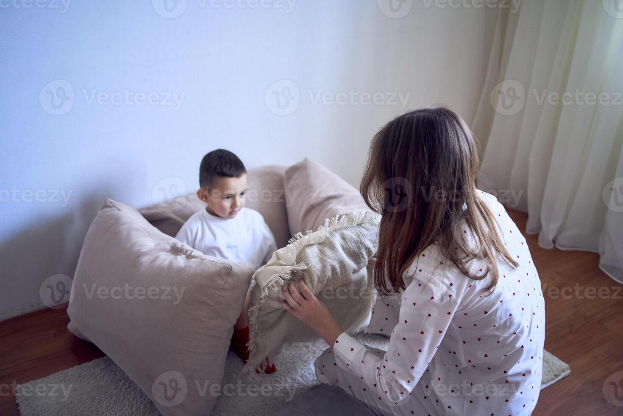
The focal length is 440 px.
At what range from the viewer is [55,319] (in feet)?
5.44

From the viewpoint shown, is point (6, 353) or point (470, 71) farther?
point (470, 71)

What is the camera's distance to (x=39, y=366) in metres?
1.44

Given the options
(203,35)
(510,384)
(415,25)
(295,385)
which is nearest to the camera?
(510,384)

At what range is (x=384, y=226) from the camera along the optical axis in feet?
3.29

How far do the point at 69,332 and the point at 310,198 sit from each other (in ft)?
3.33

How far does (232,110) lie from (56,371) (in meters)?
1.13

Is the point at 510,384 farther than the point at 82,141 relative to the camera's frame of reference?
No

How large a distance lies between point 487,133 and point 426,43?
0.83m

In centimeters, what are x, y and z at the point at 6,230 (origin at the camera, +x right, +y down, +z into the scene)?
(-106, 8, 153)

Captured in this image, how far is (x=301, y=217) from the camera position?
1782 millimetres

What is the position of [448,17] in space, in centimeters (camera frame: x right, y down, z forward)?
(72, -100, 232)

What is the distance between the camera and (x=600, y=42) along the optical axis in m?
2.02

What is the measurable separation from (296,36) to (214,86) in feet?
1.38

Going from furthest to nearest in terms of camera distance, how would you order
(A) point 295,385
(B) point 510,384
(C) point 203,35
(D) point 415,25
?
(D) point 415,25, (C) point 203,35, (A) point 295,385, (B) point 510,384

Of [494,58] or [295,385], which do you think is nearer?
[295,385]

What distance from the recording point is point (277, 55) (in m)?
1.85

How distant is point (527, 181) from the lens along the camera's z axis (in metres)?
2.55

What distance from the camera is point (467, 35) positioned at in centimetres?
246

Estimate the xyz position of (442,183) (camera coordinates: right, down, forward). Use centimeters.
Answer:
(27, -5, 92)

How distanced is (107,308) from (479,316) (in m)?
1.03

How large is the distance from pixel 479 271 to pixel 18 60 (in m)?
1.48

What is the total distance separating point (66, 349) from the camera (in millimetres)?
1520
